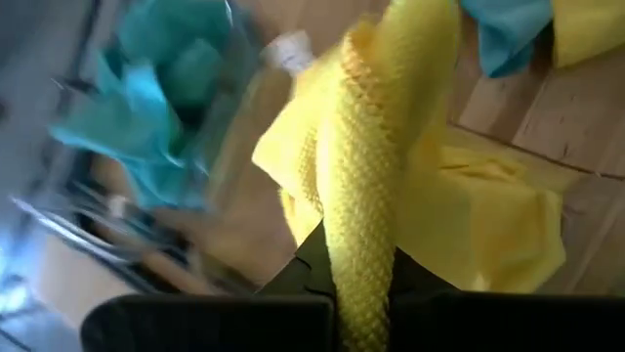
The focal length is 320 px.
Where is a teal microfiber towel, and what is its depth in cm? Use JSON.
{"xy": [115, 118], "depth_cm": 26.2}
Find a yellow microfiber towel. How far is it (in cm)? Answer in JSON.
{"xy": [389, 203], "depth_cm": 7.3}
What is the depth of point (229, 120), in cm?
30.8
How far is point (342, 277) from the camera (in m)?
0.068
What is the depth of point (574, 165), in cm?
24.5
